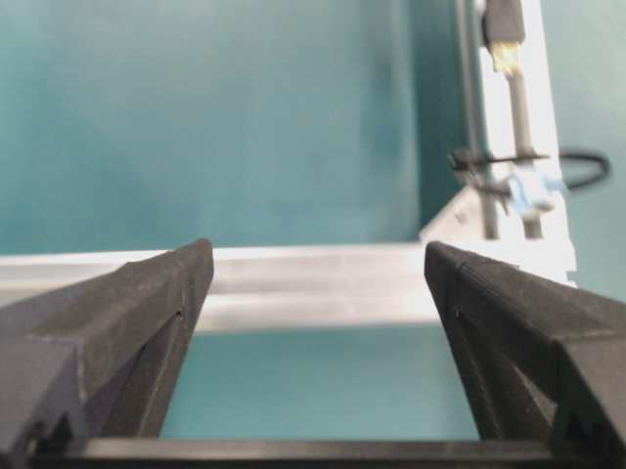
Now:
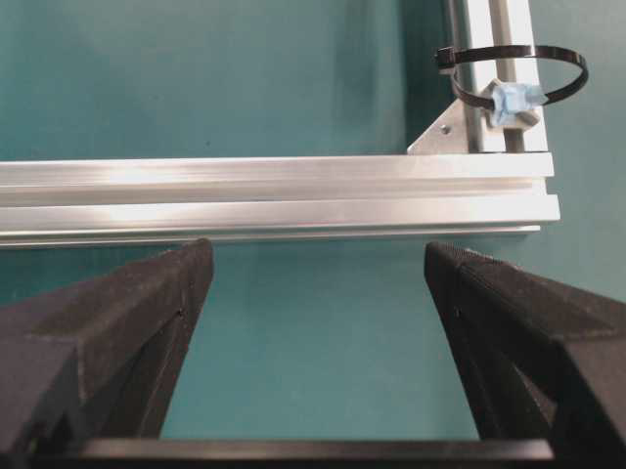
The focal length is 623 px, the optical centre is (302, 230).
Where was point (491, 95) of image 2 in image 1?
[507, 182]
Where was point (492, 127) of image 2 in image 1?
[508, 213]
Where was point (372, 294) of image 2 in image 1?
[383, 383]
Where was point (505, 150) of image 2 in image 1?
[522, 236]
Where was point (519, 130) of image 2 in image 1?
[537, 217]
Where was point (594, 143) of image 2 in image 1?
[613, 220]
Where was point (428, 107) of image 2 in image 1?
[442, 185]
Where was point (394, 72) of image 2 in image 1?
[406, 148]
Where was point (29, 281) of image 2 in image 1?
hidden
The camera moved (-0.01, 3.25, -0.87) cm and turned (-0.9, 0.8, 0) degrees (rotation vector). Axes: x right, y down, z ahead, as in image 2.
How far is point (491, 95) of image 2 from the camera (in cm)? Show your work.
In image 1: (507, 182)
Lens distortion: small
With the camera's turn undone = (507, 182) rotated by (0.9, -0.8, 0) degrees = (498, 172)
Shift in y = 172 - 95 = 77 px
Pixels from centre = 172 - 230 = -58 px
Depth = (focal length * move down - pixels from centre * move ahead) / shift = (623 * 3.25 - (-58) * (-0.87)) / 77 = (2024.75 - 50.46) / 77 = 1974.29 / 77 = 25.6 cm
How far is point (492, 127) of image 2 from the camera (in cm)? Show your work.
In image 1: (508, 213)
Lens distortion: small
With the camera's turn undone = (508, 213) rotated by (0.9, -0.8, 0) degrees = (499, 203)
Shift in y = 203 - 127 = 76 px
Pixels from centre = 203 - 230 = -27 px
Depth = (focal length * move down - pixels from centre * move ahead) / shift = (623 * 3.25 - (-27) * (-0.87)) / 76 = (2024.75 - 23.49) / 76 = 2001.26 / 76 = 26.3 cm
